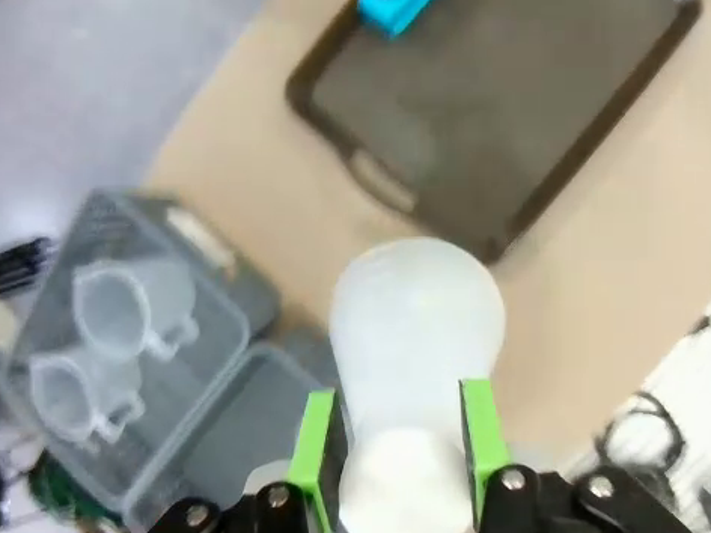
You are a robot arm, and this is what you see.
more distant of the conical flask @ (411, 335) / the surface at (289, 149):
the surface at (289, 149)
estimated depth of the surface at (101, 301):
558 millimetres
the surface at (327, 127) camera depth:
560 millimetres
